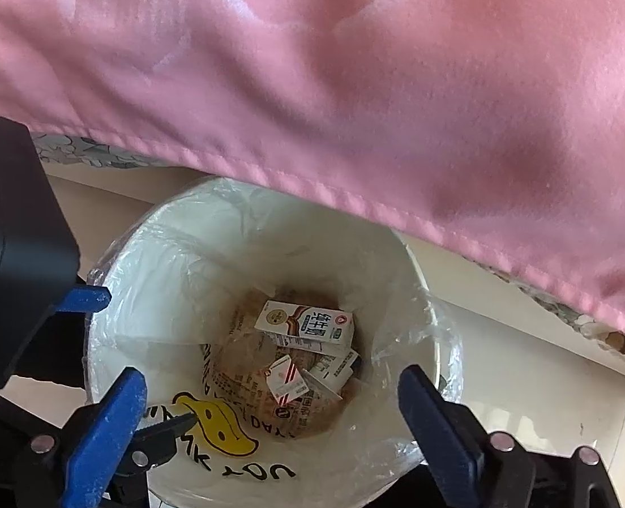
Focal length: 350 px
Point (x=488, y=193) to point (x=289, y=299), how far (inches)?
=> Close to 15.3 inches.
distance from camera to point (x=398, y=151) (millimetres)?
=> About 92 millimetres.
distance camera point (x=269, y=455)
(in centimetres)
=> Its depth is about 29.4 centimetres.
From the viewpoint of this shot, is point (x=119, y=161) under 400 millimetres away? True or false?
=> True
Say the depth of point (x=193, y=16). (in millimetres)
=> 69 millimetres or so.
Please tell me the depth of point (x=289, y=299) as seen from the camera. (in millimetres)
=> About 460 millimetres.
